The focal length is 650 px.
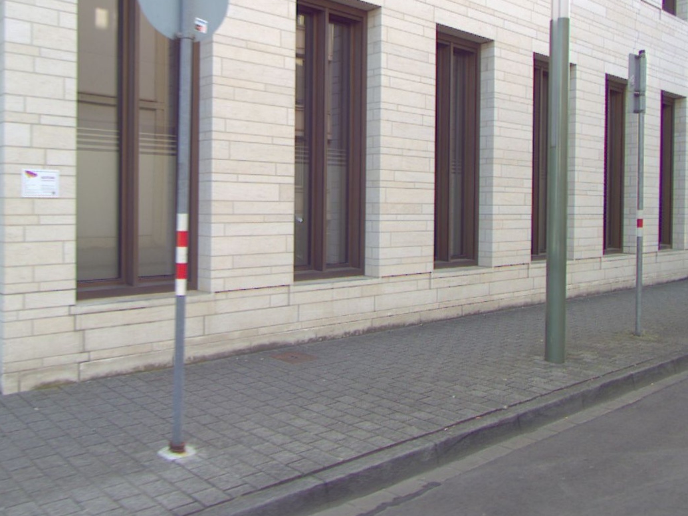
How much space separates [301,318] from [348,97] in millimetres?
2599

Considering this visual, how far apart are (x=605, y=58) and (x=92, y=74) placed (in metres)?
8.87

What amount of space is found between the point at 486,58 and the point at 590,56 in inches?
123

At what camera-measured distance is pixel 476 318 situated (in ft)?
28.6

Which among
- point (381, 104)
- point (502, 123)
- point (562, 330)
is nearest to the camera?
point (381, 104)

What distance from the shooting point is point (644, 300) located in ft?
36.0

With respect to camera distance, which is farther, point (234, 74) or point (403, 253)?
point (403, 253)

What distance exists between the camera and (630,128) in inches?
508

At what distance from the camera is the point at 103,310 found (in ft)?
17.2

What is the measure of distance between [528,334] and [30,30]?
6.06 metres

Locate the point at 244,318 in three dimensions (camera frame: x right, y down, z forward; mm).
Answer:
(-973, 566, 6375)

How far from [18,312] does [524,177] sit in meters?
7.62

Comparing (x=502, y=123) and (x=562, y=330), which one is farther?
(x=502, y=123)

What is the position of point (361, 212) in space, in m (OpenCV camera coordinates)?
(0.19, -0.52, 7.86)

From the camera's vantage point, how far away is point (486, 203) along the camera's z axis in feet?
31.2

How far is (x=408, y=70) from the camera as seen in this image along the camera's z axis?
315 inches

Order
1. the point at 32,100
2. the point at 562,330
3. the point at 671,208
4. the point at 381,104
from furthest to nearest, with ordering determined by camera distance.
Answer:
the point at 671,208 → the point at 562,330 → the point at 381,104 → the point at 32,100

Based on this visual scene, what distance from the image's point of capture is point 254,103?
6297mm

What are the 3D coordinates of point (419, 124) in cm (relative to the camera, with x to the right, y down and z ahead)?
(91, -158, 823)

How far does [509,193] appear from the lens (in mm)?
9911

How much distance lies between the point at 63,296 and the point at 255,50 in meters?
2.92

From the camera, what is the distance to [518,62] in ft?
32.4

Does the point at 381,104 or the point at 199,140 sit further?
the point at 381,104
